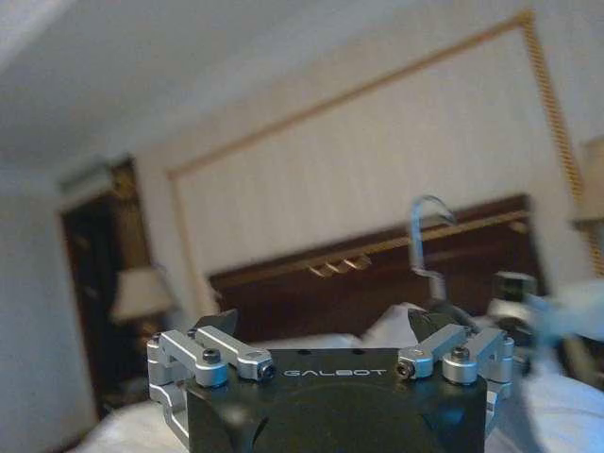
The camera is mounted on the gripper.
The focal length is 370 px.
**Between pixel column 500, row 203 and pixel column 409, row 260, what's the distance in centimeters? No need to be exact. Say it as you would aloud.**
Fifty-one centimetres.

**Can you tell me whether pixel column 38, row 312 or pixel column 20, row 133 is closer to the camera?**
Pixel column 20, row 133.

**Let me check the distance from pixel column 238, row 259 to pixel column 20, row 133. Give it in centimeters. No need to be exact. Say it as you would aloud.**
One hundred eighty-nine centimetres.

**Do you think pixel column 86, row 388 or pixel column 500, row 203 is closer to the camera?**
Pixel column 500, row 203.

**Camera-to-pixel column 261, row 290 range in centimeters? No need to be exact. Say it as you would aloud.**
Two hundred thirty-five centimetres.

**Quick one: pixel column 238, row 259 or pixel column 409, row 260, which is farther out from the camera?**
Pixel column 238, row 259.

